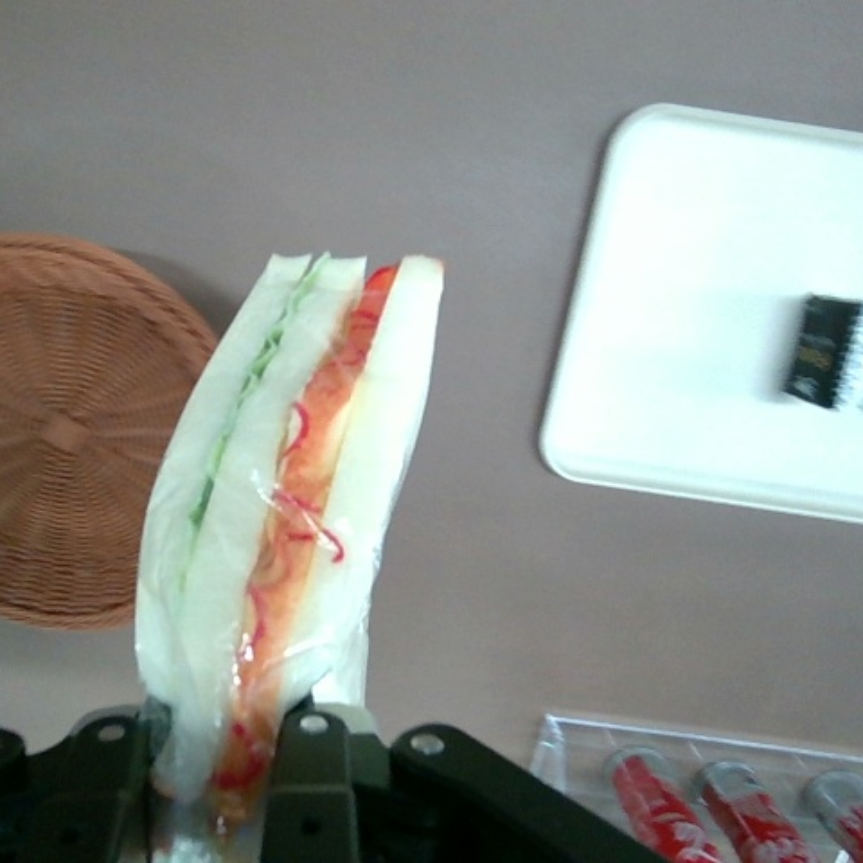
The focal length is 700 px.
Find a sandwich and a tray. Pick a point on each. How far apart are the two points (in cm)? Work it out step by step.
Sandwich: at (295, 524), depth ~ 12.5 cm
Tray: at (707, 306), depth ~ 49.7 cm
Offset across the image ~ 29.6 cm
Depth offset = 49.7 - 12.5 = 37.2 cm
Distance = sqrt(offset across the image**2 + depth offset**2) = sqrt(29.6**2 + 37.2**2) = 47.5 cm
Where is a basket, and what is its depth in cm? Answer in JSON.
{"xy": [8, 432], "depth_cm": 53.4}
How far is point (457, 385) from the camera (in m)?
0.523
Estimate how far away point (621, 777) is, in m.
0.600
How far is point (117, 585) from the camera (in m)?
0.550
